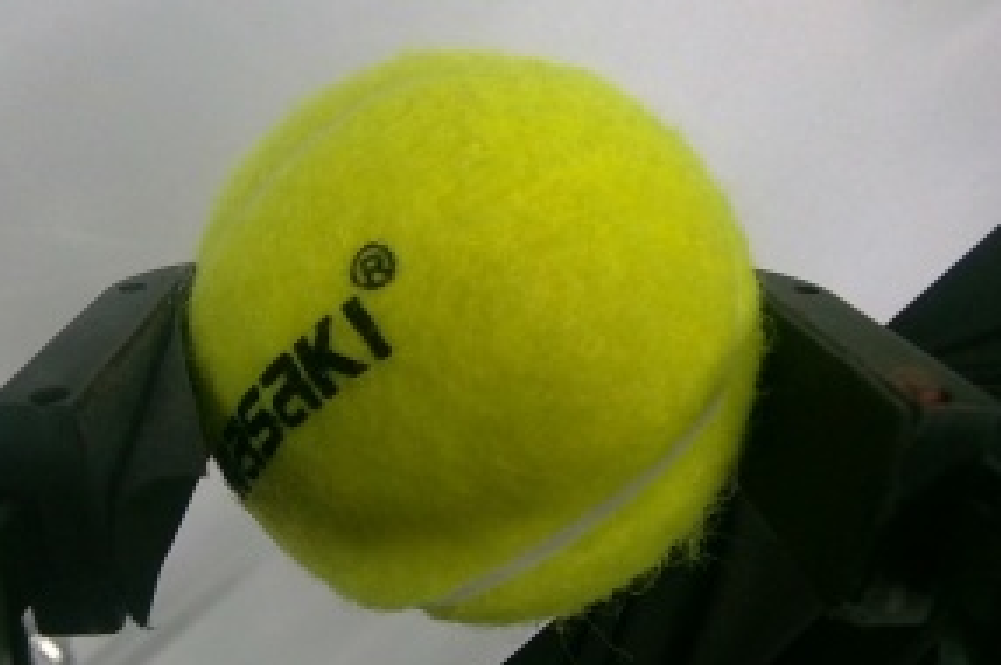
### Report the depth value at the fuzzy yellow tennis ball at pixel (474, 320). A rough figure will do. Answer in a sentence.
It's 8 cm away.

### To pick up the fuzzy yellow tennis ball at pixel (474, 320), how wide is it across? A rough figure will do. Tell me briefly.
7 cm or so.

